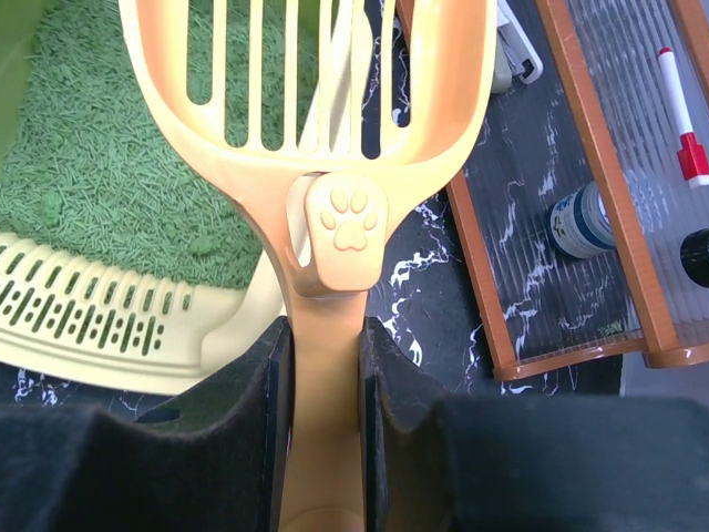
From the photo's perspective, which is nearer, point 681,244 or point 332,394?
point 332,394

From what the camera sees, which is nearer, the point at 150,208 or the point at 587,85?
the point at 587,85

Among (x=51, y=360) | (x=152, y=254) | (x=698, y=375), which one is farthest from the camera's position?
(x=698, y=375)

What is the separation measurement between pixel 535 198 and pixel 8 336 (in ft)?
1.52

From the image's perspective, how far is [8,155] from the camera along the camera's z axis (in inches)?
14.73

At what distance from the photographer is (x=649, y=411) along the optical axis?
34mm

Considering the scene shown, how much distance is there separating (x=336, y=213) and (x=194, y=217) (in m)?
0.31

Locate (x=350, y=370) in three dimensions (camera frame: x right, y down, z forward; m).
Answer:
(-0.001, 0.028, 0.126)

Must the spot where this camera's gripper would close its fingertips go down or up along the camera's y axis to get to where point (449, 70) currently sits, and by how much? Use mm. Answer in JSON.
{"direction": "up", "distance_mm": 82}

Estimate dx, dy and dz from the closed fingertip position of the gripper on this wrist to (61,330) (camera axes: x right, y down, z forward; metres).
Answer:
(-0.176, 0.022, 0.150)

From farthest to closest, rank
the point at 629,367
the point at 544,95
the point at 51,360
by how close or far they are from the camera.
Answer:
the point at 544,95 > the point at 629,367 > the point at 51,360

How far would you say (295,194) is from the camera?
4.79 inches

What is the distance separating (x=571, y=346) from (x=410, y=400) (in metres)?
0.44

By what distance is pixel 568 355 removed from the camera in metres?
0.42

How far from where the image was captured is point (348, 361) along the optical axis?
126 millimetres

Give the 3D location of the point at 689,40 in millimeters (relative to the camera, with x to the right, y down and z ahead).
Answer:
(264, -178, 377)

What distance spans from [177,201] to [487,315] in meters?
0.29

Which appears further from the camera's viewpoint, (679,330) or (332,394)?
(679,330)

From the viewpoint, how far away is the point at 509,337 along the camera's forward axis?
43.5 cm

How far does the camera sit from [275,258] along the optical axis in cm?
12.5

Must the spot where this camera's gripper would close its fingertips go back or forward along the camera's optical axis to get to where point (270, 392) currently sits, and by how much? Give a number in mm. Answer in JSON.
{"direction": "back", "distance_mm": 49}

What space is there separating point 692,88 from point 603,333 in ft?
0.77

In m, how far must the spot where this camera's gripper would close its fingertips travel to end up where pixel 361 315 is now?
0.03

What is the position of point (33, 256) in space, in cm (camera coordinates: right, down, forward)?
(-21.1, -0.6, 31.2)

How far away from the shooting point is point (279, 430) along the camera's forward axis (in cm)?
11.0

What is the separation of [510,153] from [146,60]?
0.45 m

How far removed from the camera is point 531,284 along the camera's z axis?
0.47m
